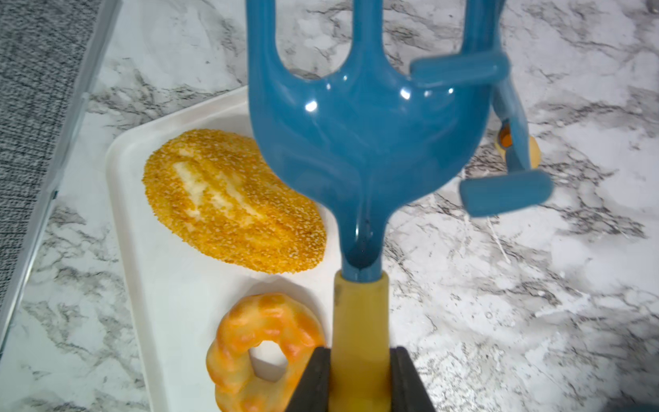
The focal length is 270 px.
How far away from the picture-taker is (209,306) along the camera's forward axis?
0.255 m

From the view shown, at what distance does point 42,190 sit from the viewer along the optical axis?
294 mm

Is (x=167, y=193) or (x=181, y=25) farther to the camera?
(x=181, y=25)

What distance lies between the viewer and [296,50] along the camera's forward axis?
0.851ft

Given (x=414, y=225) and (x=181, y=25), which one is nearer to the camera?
(x=414, y=225)

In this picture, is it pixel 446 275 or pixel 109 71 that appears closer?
pixel 446 275

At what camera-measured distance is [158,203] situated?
0.697 feet

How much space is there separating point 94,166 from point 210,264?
15.3 cm

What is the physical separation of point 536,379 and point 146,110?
42.4 centimetres

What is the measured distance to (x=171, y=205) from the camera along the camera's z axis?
0.209 metres

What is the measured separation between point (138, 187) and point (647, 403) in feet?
1.553

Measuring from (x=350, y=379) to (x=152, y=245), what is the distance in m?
0.260

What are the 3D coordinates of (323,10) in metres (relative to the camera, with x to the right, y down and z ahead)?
(-0.004, -0.175, 0.257)

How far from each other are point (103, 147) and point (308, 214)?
22.4 cm

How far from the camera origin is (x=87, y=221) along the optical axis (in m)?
0.281

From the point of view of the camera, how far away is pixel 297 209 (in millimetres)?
215

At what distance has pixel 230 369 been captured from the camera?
0.728 ft

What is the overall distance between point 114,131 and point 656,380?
527 millimetres

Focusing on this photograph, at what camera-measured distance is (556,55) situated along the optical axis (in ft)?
0.712

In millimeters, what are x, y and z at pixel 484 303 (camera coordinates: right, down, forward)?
(134, 79, 218)

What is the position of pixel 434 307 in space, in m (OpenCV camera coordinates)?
(0.093, 0.083, 0.225)
